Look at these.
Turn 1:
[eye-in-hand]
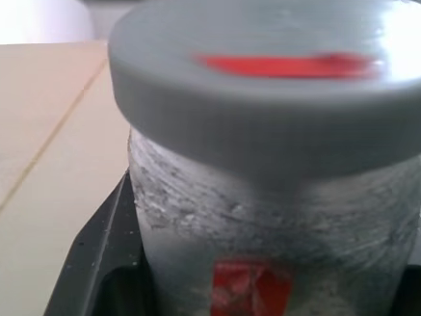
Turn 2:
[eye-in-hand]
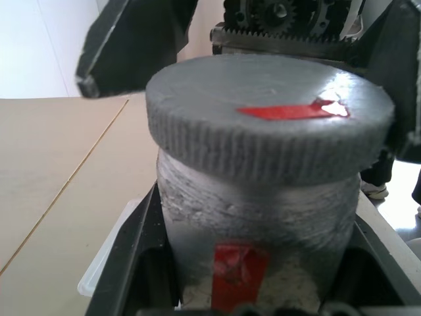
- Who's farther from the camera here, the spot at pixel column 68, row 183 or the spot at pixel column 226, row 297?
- the spot at pixel column 68, row 183
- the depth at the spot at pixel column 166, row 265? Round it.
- about 6 cm
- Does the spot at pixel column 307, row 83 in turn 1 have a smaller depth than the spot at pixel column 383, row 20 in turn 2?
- yes
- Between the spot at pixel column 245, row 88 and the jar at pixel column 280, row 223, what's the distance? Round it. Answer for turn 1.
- about 2 cm
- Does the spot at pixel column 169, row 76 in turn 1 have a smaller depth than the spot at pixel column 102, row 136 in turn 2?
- yes
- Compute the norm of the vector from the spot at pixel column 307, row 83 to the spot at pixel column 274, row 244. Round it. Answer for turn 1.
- about 2 cm
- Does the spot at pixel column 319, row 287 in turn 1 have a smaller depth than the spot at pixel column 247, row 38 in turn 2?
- yes
